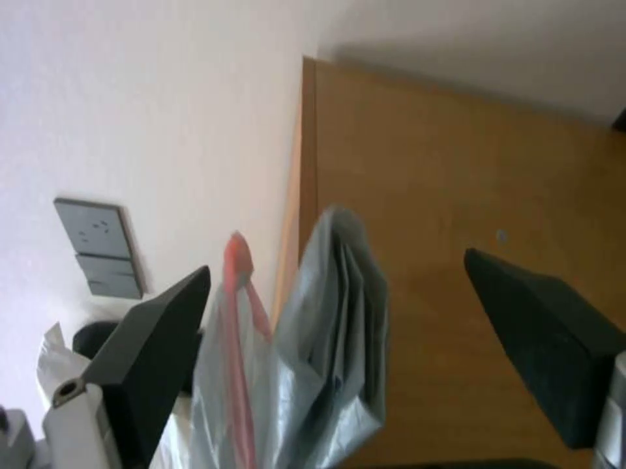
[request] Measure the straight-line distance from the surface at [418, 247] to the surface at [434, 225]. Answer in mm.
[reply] 25 mm.
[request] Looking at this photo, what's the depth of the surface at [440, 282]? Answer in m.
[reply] 0.210 m.
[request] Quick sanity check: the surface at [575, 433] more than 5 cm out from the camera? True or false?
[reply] True.
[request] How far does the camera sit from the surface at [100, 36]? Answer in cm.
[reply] 33.0 cm.
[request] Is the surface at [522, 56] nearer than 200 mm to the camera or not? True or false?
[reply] False.
